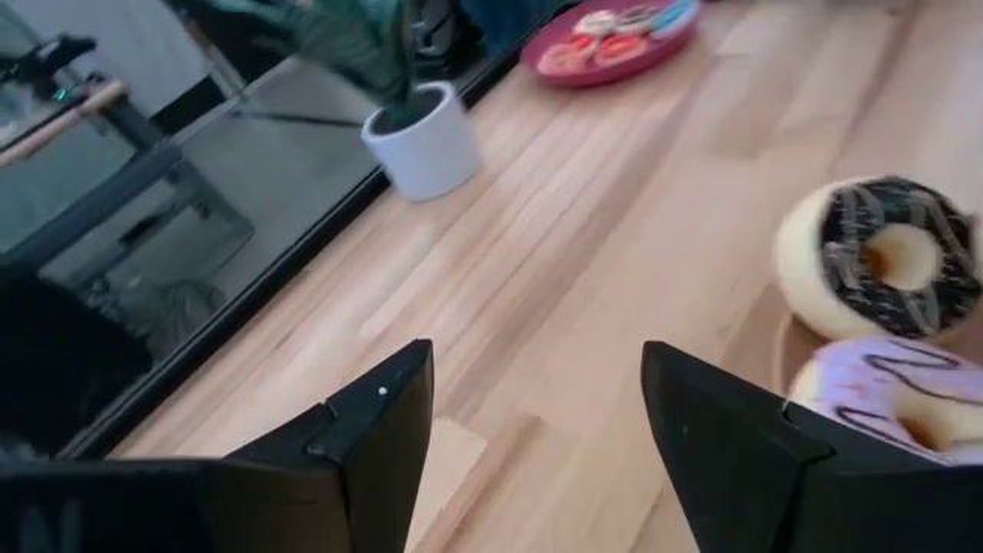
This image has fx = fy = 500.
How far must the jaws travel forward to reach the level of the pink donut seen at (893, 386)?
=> Along where the gripper points, the separation between its tips and the pink donut seen at (893, 386) is 2.5 inches.
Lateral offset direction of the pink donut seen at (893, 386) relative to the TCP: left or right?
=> Relative to the end effector, the pink donut seen at (893, 386) falls on the right.
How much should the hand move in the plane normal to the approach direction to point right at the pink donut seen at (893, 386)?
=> Aligning the claw with the pink donut seen at (893, 386) in the gripper's frame takes 5.4 inches right and 1.7 inches down.
